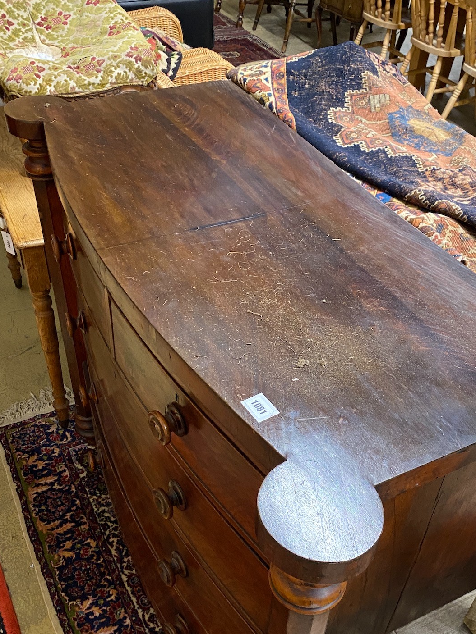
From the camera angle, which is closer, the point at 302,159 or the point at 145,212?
the point at 145,212

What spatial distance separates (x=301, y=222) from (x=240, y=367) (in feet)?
1.28

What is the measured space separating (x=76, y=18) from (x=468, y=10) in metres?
2.38

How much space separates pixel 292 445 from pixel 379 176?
1255 millimetres

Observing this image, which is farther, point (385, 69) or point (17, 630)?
point (385, 69)

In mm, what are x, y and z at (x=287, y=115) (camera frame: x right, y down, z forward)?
(149, -600, 1948)

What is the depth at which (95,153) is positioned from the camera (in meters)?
1.25

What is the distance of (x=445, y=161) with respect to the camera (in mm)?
1956

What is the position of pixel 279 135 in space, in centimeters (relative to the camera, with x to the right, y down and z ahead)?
(9, -38, 138)

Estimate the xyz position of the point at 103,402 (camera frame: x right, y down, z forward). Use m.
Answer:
(-0.32, 0.20, 1.49)

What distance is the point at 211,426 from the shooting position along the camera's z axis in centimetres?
82

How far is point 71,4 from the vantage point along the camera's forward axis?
2.20m

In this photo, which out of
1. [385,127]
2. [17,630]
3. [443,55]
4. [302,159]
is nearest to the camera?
[302,159]

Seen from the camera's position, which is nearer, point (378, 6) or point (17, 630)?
point (17, 630)

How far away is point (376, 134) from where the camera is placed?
1985 millimetres

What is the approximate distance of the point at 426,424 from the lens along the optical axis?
0.74m

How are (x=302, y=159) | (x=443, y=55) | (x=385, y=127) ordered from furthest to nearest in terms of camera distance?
(x=443, y=55), (x=385, y=127), (x=302, y=159)

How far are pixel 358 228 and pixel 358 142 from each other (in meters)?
0.92

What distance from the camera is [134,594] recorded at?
161 centimetres

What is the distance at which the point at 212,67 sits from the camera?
2.64 m

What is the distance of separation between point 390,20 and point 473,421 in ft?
14.0

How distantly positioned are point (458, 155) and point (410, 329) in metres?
1.28

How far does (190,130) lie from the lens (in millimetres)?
1374
